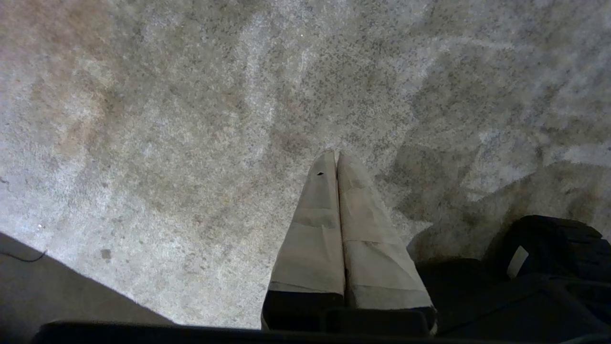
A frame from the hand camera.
- Which sits closer to the camera, the spot at (x=53, y=302) or the spot at (x=472, y=198), in this frame?
- The spot at (x=472, y=198)
- Which sits closer to the camera, the spot at (x=29, y=310) or the spot at (x=291, y=107), in this frame?
- The spot at (x=291, y=107)
- Range to the spot at (x=505, y=235), in inches? A rough figure will do.
- 18 inches
- Can you tell how far the spot at (x=587, y=168) is from the camera, in inches? A rough figure will do.
- 17 inches
- how far is it the spot at (x=587, y=168) to the spot at (x=505, y=235)
I need it in inches. A rough figure will do.
- 5 inches
- How far is the spot at (x=144, y=81) from where the picture was taken, in inches? A rough figure will do.
- 16 inches
- Measure how far the spot at (x=29, y=310) and the spot at (x=144, y=81) are from each other. I need it in inches. A rough figure will do.
- 21 inches
